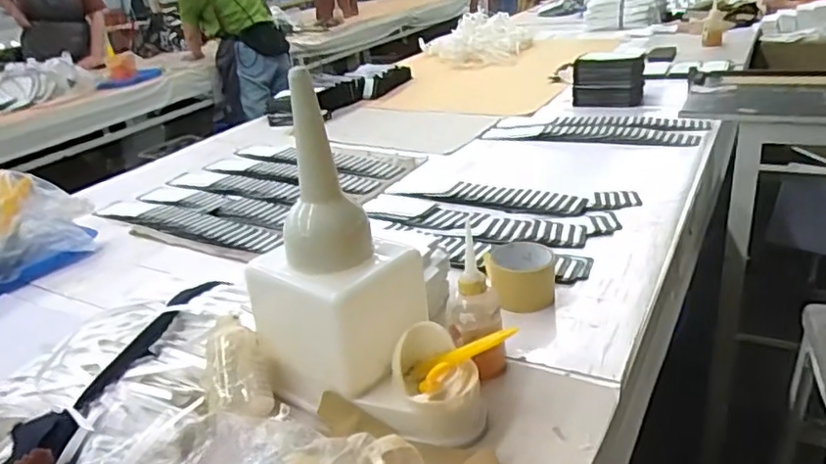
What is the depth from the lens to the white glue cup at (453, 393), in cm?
59.6
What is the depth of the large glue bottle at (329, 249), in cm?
61.1
